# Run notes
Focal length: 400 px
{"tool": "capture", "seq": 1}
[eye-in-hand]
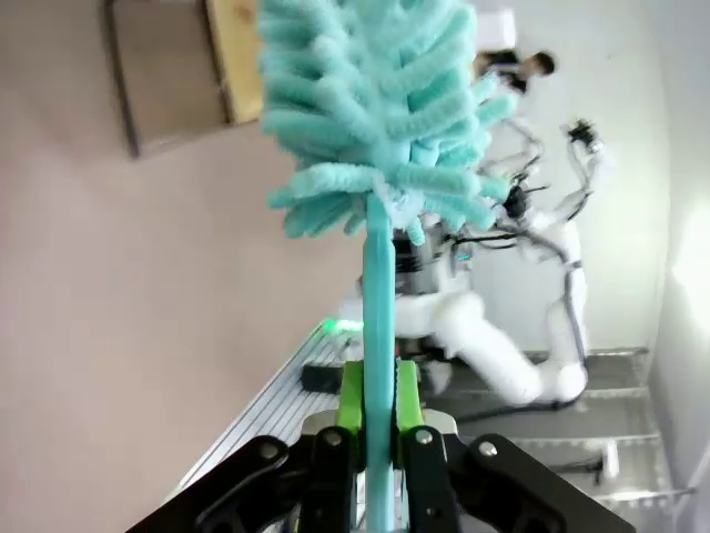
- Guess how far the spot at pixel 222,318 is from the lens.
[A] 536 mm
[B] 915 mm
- A
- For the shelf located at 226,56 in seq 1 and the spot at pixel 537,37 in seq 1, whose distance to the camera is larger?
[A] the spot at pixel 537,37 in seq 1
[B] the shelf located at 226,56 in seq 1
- A
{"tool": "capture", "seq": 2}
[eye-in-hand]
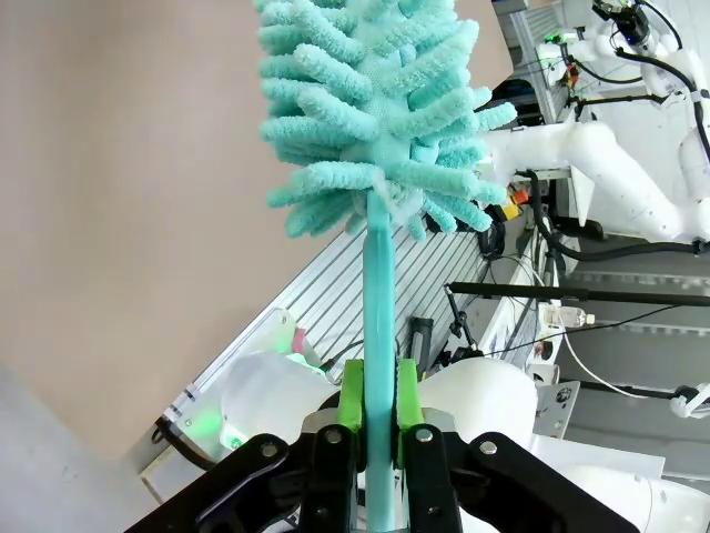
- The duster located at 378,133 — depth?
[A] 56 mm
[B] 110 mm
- B
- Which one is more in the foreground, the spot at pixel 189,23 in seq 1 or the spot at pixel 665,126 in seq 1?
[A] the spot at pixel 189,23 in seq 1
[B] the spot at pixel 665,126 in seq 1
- A
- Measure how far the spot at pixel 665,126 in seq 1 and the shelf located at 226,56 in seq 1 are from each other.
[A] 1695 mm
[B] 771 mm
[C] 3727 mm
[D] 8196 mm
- C
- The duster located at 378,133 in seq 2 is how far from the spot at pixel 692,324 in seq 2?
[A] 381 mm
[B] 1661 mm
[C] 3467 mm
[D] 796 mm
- C
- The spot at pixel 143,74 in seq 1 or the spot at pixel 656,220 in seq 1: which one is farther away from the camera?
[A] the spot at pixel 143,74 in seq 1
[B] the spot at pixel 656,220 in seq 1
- B
